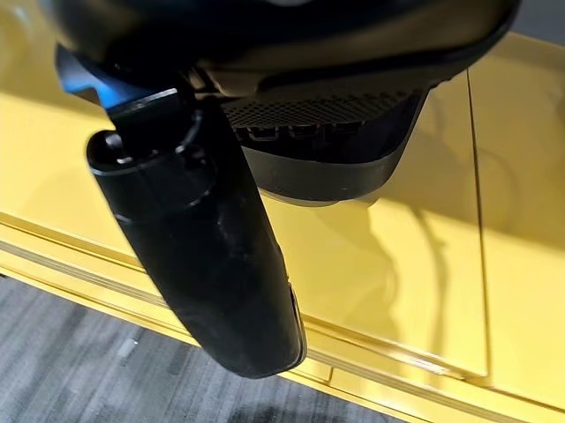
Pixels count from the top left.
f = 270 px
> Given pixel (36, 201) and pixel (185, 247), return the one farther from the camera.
Pixel (36, 201)
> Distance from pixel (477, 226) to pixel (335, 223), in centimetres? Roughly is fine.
10 cm
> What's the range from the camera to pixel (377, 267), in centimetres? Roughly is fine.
17 cm
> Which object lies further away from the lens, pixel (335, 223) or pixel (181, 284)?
Pixel (335, 223)
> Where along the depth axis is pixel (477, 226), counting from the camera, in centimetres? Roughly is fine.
19 cm
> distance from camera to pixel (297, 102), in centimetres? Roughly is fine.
6 cm
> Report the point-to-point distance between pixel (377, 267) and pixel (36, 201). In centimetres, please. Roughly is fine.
23 cm
